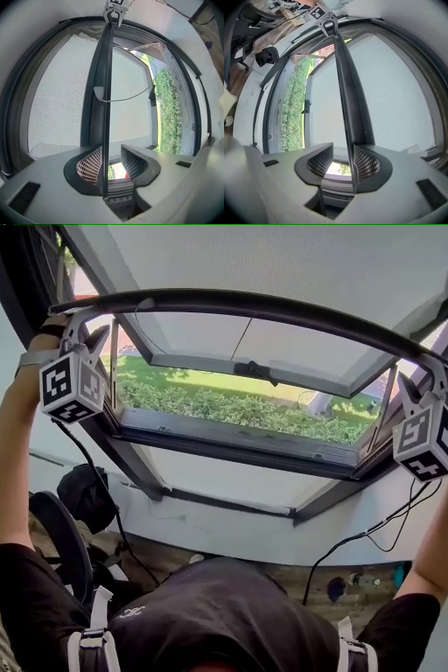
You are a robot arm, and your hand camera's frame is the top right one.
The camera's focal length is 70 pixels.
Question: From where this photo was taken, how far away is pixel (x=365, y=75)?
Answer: approx. 296 mm

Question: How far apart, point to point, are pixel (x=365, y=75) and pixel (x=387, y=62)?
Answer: approx. 136 mm

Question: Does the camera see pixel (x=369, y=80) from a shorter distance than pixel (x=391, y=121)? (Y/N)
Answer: N

